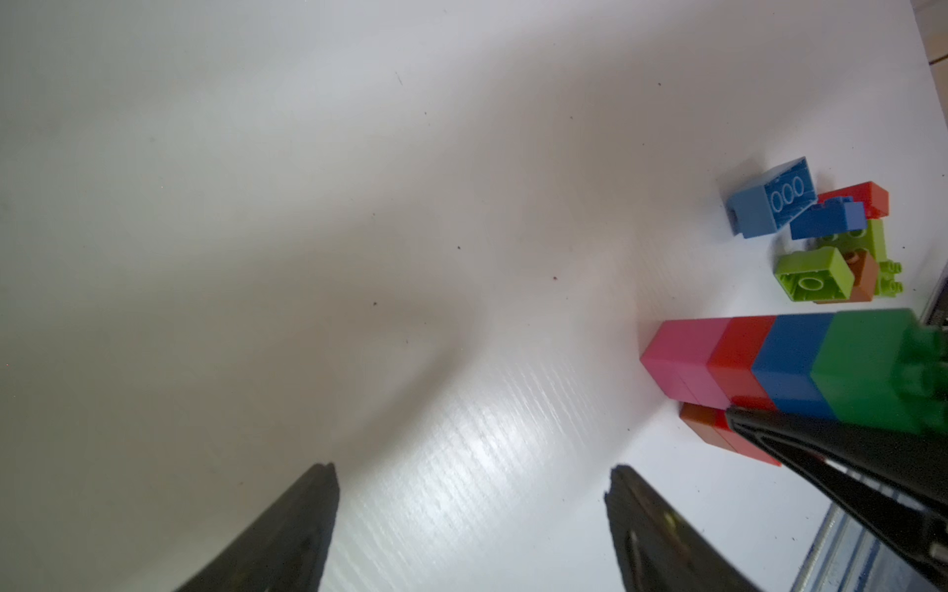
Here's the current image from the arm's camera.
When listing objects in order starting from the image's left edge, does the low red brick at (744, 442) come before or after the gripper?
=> after
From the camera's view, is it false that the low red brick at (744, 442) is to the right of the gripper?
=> no
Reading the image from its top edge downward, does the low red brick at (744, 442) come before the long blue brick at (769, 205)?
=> no
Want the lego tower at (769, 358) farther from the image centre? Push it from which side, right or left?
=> left
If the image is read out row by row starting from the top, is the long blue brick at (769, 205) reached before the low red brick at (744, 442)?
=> yes
